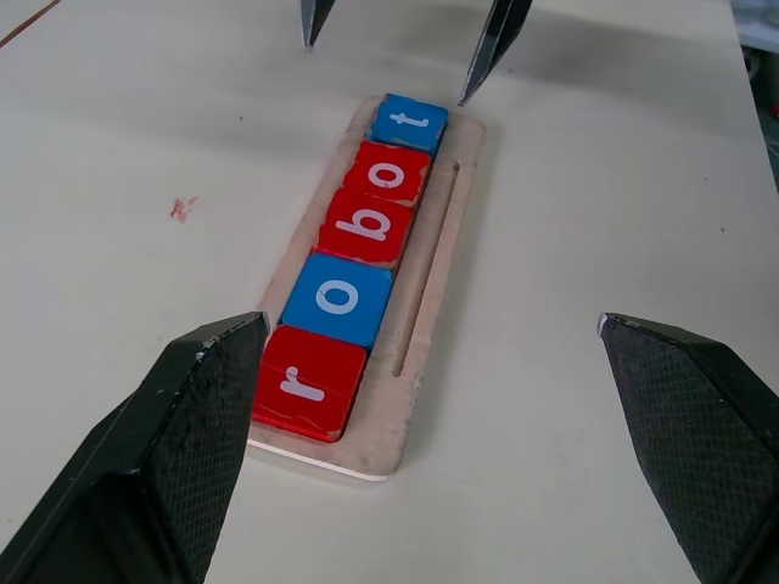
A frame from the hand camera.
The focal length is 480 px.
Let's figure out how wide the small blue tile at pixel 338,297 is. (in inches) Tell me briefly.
Something like 1.2 inches.
